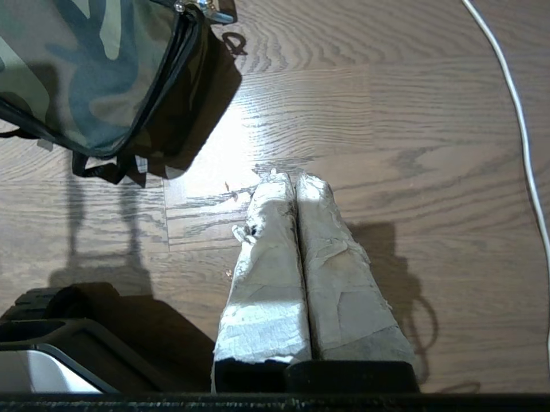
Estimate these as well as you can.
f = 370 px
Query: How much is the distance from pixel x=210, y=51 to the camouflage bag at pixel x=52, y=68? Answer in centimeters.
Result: 23.5 centimeters.
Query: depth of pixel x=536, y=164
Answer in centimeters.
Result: 55.5 centimeters.
